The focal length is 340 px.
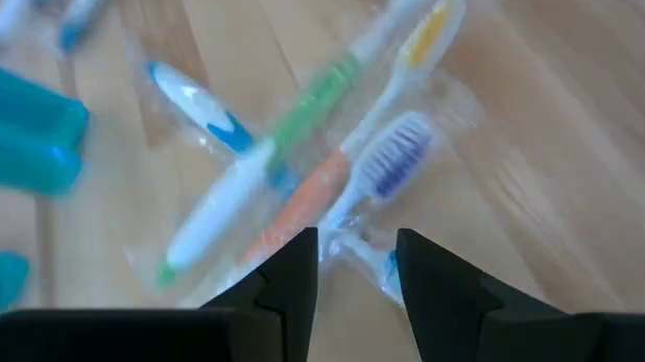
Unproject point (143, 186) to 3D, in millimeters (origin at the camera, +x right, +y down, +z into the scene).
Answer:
(-96, 3, 181)

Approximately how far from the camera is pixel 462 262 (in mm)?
79

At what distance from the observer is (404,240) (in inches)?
3.75

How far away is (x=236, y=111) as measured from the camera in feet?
0.565

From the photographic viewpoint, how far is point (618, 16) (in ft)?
0.397

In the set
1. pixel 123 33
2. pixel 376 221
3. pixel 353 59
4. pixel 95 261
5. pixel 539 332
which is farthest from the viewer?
pixel 123 33

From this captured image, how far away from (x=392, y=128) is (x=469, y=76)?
0.037 meters

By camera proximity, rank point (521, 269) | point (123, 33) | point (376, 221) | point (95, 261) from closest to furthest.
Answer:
1. point (521, 269)
2. point (376, 221)
3. point (95, 261)
4. point (123, 33)

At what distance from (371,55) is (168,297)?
14.6 cm

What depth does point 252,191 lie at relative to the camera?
15.2cm

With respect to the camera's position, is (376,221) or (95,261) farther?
(95,261)

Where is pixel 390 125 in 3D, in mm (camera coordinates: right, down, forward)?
(28, -23, 140)

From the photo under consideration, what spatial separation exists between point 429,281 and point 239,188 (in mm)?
99

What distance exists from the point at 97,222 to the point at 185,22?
128mm

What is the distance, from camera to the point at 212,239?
0.154 meters

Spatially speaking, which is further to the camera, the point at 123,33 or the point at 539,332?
the point at 123,33

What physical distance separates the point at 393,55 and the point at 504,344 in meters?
0.127

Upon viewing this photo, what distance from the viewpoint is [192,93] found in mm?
177

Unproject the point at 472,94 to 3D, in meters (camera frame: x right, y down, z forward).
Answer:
(0.059, -0.034, 0.132)

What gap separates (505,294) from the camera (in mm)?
63

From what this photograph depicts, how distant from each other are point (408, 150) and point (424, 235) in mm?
33

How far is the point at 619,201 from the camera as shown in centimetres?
10.6

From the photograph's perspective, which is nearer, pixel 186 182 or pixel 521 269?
pixel 521 269
